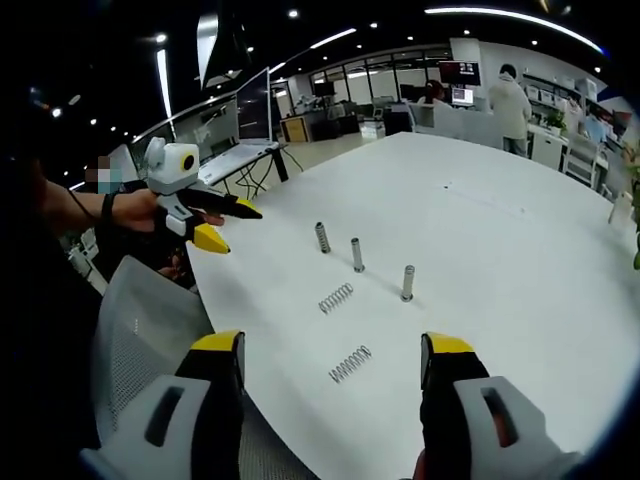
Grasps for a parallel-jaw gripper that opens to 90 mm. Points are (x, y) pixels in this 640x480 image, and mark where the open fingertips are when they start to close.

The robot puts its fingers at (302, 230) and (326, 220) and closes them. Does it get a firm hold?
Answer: No

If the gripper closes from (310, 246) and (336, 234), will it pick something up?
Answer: Yes

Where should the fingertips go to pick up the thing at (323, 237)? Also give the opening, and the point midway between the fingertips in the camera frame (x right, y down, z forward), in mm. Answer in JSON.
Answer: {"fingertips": [[311, 244], [333, 234]], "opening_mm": 42, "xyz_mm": [-9, -9, 360]}

